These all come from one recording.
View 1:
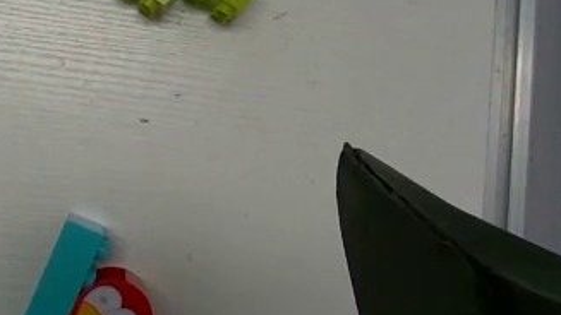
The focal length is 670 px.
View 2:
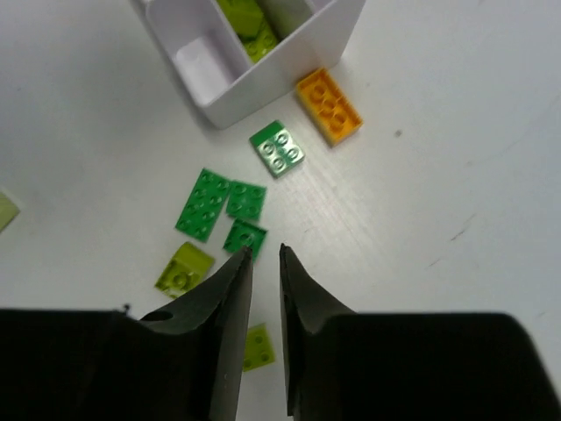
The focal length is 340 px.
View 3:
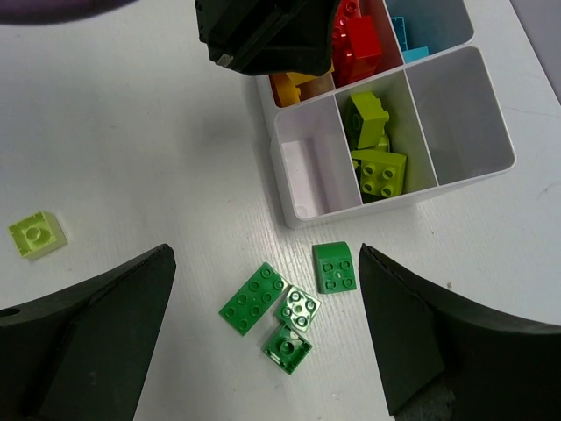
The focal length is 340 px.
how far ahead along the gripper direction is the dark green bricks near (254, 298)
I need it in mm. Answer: 59
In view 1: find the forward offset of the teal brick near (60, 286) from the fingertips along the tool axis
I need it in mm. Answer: 42
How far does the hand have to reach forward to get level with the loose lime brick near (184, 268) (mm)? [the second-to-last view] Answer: 77
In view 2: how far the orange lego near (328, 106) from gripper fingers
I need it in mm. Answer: 213
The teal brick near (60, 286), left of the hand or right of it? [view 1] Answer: left
